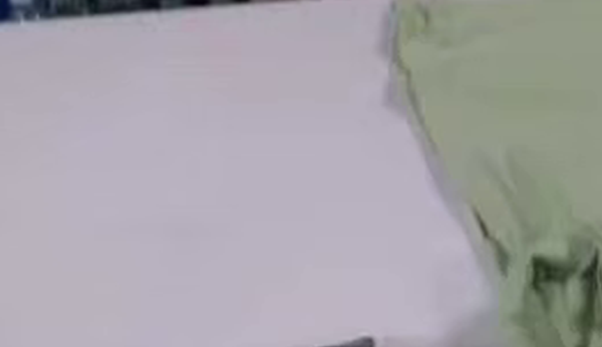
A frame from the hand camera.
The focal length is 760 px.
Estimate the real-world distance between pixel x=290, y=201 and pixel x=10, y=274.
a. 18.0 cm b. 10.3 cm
b
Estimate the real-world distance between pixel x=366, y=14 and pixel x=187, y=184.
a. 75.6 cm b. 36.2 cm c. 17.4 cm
c
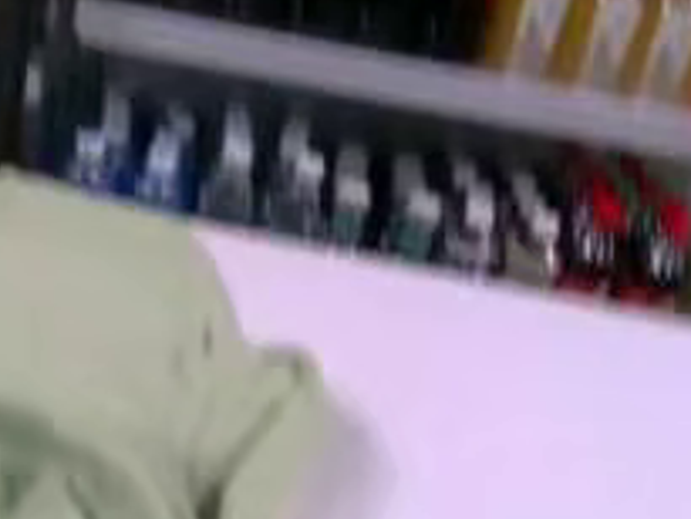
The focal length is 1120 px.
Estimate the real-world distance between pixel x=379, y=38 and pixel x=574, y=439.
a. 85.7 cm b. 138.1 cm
a
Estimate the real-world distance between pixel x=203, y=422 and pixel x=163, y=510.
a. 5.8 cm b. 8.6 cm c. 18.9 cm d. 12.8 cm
a
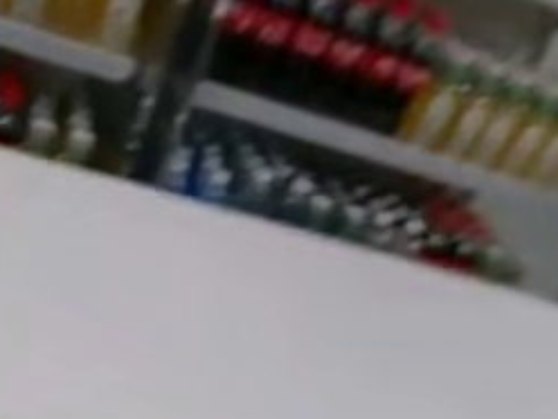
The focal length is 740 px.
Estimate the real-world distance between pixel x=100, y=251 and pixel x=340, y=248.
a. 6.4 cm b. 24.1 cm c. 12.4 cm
b
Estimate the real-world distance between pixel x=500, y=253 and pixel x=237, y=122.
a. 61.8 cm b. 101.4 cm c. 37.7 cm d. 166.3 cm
a
